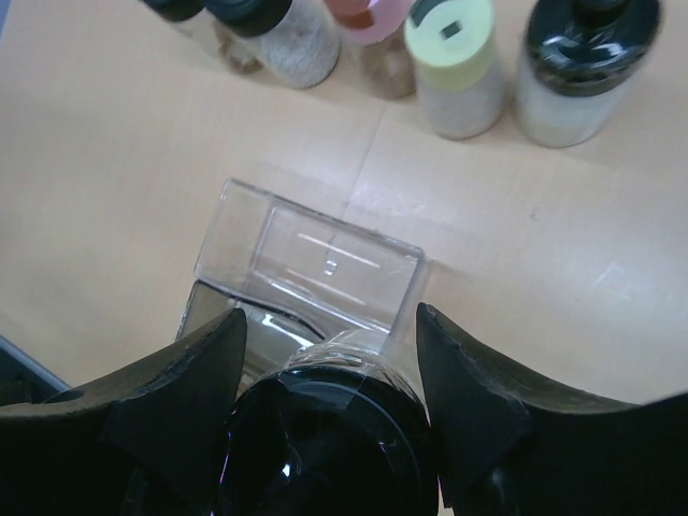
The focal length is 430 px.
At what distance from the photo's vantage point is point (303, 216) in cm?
36.2

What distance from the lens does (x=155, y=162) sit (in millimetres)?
422

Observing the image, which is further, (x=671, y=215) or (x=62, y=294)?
(x=62, y=294)

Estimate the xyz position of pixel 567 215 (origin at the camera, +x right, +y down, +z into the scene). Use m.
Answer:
(0.153, -0.031, 0.292)

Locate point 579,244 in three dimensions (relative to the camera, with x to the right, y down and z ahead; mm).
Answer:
(160, -11, 288)

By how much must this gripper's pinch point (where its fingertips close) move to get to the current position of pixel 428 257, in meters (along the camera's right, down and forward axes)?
(0.068, -0.022, 0.175)

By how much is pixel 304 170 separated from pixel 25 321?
38.0cm

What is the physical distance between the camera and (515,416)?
0.063 m

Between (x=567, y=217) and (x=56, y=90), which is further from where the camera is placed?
(x=56, y=90)

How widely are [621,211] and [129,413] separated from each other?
31.0cm

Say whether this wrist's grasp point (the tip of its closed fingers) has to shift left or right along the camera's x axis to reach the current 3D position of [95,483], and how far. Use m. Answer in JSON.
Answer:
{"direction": "left", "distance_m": 0.031}

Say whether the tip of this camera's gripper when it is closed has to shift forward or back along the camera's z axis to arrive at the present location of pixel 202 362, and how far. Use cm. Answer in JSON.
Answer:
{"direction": "back", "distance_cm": 4.7}

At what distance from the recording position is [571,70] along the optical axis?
19.7 cm

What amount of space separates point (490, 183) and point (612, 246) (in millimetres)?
91

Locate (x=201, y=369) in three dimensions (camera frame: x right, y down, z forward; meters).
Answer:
(-0.035, 0.026, 0.101)

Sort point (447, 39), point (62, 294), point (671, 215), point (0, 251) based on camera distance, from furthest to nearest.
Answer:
1. point (0, 251)
2. point (62, 294)
3. point (671, 215)
4. point (447, 39)

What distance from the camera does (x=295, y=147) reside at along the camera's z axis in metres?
0.368

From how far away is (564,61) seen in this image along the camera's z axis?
0.644ft

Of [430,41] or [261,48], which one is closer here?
[430,41]

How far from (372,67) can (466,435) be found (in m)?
0.276

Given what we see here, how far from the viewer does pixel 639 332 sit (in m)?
0.274

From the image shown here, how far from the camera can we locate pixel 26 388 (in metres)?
0.452

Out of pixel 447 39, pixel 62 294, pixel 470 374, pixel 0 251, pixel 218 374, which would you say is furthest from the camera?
pixel 0 251

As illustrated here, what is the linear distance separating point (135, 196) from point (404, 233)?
11.05 inches

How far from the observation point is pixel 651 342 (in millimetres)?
271

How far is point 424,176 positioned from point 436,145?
2.6 centimetres

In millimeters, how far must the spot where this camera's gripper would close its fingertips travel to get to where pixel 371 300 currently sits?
192
